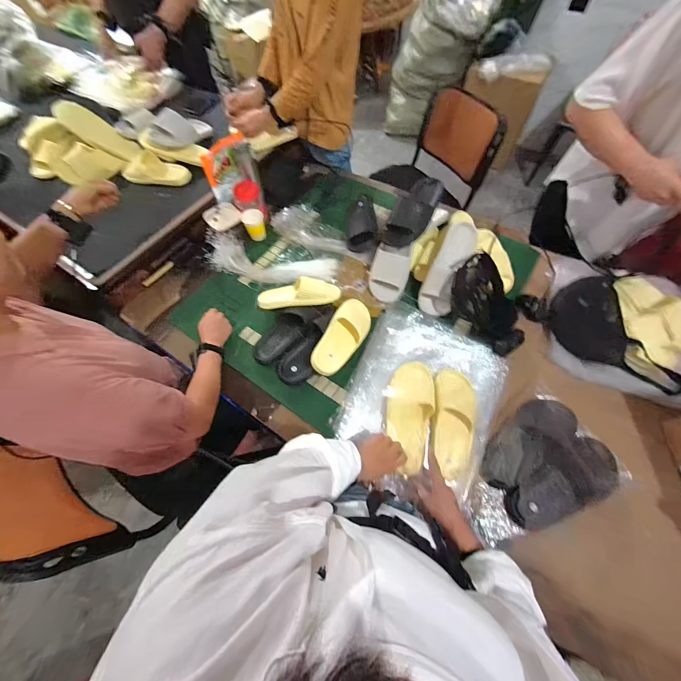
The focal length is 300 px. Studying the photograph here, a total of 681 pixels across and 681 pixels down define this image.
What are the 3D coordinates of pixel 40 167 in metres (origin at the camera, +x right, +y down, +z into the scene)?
(-0.999, -0.575, 0.984)

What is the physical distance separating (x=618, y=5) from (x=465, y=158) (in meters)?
0.996

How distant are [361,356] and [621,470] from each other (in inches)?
24.21

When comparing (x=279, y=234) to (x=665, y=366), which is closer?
(x=665, y=366)

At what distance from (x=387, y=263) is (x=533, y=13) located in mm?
1771

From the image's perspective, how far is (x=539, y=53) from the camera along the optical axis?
4.901 ft

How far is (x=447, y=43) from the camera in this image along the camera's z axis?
1.622 meters

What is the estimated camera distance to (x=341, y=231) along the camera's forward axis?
99.2 cm

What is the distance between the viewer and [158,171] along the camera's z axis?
3.282 ft

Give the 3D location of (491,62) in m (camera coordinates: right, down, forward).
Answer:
(0.793, -1.455, 1.546)

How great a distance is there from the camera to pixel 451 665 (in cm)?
20.1

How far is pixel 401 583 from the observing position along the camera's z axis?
0.238 meters

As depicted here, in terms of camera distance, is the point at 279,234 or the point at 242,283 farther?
the point at 279,234

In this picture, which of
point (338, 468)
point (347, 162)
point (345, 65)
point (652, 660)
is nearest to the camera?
point (338, 468)

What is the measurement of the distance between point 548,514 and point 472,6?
2.230 m

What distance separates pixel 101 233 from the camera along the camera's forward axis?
2.751 feet

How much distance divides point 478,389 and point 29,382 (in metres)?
0.938

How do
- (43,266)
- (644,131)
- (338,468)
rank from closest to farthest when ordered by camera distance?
(338,468)
(644,131)
(43,266)

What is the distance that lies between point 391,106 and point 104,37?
1.601 meters

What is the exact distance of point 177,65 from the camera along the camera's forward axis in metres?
1.217

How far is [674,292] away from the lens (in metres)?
0.755

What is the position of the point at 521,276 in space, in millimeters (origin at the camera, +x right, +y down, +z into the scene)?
(523, -186, 852)

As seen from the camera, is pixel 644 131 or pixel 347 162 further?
pixel 347 162
